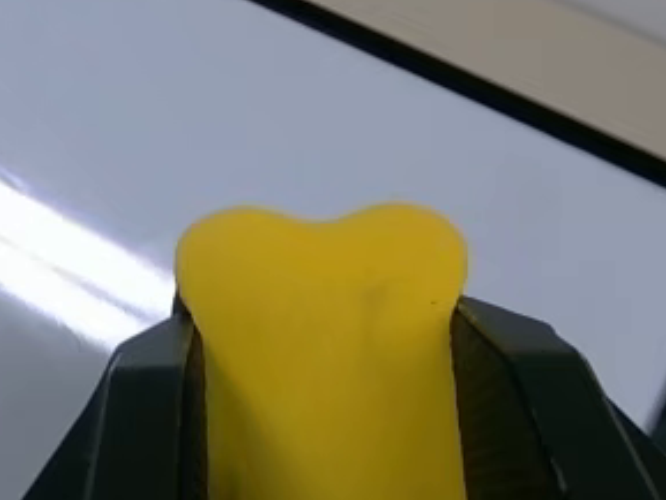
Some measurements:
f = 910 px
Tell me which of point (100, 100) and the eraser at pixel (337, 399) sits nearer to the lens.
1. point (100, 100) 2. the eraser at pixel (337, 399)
2
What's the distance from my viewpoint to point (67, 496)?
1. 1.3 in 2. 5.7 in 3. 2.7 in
3
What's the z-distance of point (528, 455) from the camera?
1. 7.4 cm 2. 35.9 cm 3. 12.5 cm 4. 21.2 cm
1
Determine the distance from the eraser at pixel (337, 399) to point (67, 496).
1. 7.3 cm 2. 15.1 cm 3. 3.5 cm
3
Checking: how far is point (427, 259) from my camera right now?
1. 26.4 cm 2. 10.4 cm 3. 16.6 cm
2
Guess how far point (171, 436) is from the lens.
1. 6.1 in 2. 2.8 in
2
